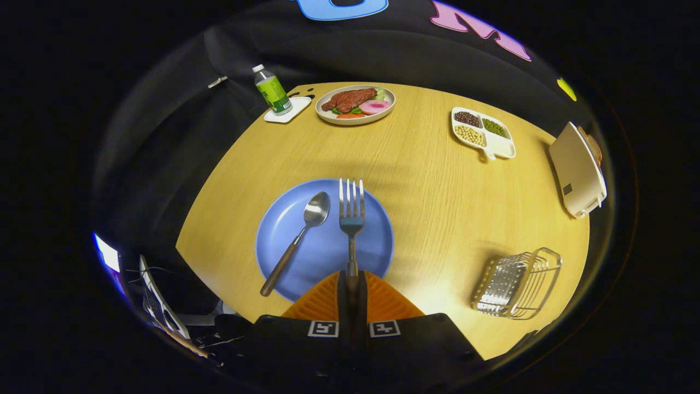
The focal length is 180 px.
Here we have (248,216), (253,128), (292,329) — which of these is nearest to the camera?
(292,329)

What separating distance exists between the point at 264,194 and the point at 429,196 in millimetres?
303

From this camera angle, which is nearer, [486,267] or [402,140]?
[486,267]

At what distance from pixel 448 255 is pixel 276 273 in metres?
0.242

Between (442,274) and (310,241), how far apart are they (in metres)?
0.199

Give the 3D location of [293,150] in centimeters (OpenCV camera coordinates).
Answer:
(-13.6, -13.9, 36.8)

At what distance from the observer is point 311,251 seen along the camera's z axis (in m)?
0.251

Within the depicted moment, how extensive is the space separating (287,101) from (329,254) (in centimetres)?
50.2

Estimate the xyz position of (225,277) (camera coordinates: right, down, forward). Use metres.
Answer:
(-0.260, 0.167, 0.260)

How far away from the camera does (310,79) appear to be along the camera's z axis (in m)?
0.556

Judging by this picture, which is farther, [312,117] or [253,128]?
[253,128]

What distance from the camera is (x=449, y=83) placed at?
1.289 feet

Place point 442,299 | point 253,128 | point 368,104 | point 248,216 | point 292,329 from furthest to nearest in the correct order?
1. point 253,128
2. point 368,104
3. point 248,216
4. point 442,299
5. point 292,329

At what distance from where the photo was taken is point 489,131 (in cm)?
29.1

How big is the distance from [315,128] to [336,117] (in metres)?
0.059

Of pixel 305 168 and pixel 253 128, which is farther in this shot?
pixel 253 128

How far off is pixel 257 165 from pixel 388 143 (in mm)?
299

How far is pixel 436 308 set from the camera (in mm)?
188

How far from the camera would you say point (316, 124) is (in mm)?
401

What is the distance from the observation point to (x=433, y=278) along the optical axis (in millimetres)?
210

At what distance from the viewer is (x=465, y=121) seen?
31.7cm

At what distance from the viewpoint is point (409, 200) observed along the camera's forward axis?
0.881 feet

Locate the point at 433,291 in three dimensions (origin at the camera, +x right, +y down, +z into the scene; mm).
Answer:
(108, 137, 201)
